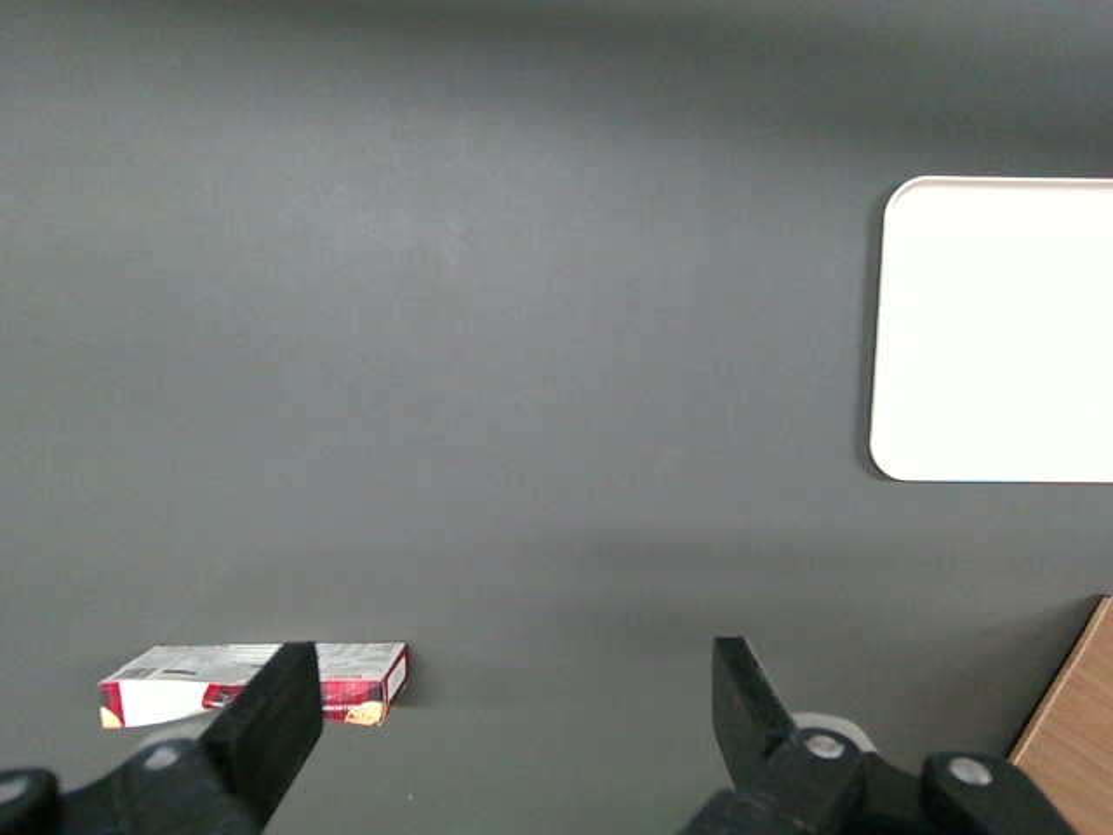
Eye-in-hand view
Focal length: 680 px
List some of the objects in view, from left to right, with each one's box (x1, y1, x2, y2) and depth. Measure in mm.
1. red and white box: [99, 642, 410, 729], 553 mm
2. white rectangular tray: [870, 177, 1113, 482], 601 mm

